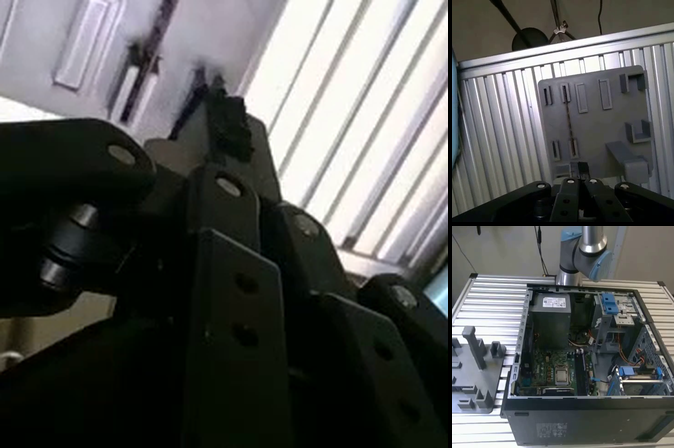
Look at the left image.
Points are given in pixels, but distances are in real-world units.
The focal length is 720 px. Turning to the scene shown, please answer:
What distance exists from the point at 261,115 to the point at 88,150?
0.949 ft

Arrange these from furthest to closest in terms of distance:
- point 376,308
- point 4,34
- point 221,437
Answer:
point 4,34, point 376,308, point 221,437

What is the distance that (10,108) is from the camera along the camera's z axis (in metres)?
0.370

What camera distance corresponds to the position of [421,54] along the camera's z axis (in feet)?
1.238

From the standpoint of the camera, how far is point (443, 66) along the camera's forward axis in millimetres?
382

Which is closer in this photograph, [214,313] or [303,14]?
[214,313]

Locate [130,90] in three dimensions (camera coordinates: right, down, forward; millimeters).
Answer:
(-46, -65, 345)

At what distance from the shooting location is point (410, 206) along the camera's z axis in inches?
16.96

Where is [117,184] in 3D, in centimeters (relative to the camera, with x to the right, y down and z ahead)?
(-1.5, -0.6, 10.4)

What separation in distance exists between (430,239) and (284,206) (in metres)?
0.335

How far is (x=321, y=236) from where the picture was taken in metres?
0.127

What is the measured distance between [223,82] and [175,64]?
0.026 metres

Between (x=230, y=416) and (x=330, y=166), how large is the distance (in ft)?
1.143

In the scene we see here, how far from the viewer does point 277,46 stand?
0.367 metres

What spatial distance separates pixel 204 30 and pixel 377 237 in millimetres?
172

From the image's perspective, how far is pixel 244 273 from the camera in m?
0.095

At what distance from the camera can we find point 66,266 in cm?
10.4

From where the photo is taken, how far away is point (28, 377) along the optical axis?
0.074 m

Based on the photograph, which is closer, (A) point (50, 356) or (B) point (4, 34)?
(A) point (50, 356)

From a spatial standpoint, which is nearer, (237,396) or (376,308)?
(237,396)

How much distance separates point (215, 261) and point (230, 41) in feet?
0.916

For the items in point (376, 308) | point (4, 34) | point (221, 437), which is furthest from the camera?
point (4, 34)

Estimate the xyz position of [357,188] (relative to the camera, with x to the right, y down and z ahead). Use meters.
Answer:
(0.077, -0.021, 0.420)
